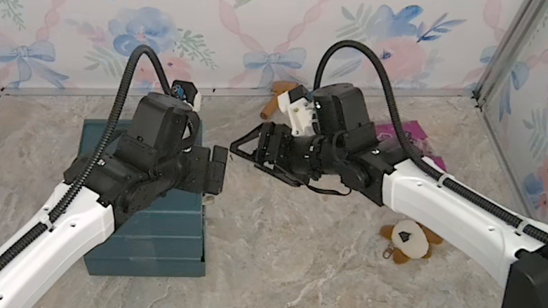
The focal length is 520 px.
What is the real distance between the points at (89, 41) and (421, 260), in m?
0.813
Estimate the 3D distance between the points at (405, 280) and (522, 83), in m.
0.544
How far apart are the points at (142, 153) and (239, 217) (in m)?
0.472
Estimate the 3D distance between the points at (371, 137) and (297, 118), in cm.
14.4
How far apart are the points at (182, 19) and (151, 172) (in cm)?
60.8
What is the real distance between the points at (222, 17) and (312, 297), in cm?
59.7
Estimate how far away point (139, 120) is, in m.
0.599
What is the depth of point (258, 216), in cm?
102.9
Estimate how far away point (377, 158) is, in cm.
64.7
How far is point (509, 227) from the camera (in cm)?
51.7
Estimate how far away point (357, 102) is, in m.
0.684
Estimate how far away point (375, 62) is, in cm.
67.9
